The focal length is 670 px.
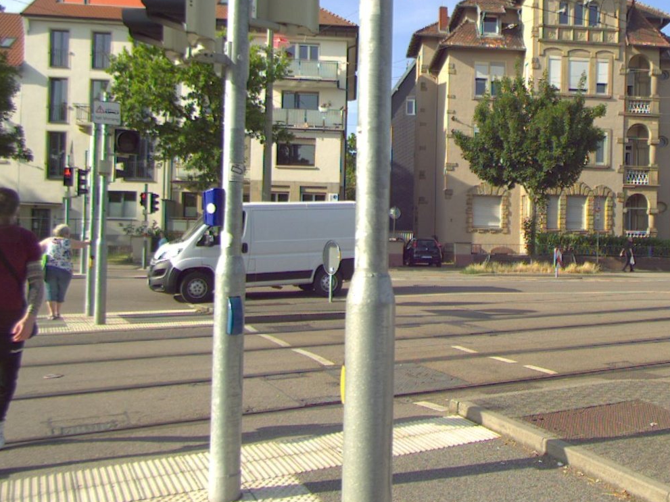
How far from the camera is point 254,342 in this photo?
884cm

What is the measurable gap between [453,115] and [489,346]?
3191 cm

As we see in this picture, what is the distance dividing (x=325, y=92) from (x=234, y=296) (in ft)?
119

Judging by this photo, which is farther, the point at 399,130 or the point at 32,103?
the point at 399,130

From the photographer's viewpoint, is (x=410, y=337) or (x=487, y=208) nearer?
(x=410, y=337)

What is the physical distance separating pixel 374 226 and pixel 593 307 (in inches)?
489

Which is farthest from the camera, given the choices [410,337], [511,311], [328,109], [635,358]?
[328,109]

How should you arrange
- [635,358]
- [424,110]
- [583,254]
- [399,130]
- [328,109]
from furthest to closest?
[399,130]
[424,110]
[328,109]
[583,254]
[635,358]

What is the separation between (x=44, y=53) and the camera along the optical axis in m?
39.0

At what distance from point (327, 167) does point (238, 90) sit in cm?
3346

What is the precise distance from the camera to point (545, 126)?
27631 millimetres

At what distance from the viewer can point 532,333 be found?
9522 millimetres

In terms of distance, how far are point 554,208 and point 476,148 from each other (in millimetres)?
9549

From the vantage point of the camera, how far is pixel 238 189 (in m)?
3.51

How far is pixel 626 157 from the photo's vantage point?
38.8 metres

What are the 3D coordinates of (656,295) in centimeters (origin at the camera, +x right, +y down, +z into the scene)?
(785, 106, 1547)

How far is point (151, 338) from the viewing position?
9.16m

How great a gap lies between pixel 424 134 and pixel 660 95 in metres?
15.1

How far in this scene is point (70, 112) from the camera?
39112 millimetres

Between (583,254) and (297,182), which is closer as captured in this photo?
(583,254)

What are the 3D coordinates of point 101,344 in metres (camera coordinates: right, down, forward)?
(-2.83, 1.09, 8.69)

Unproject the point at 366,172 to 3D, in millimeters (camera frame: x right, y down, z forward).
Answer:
(104, -237, 2084)

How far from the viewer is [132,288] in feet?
54.2
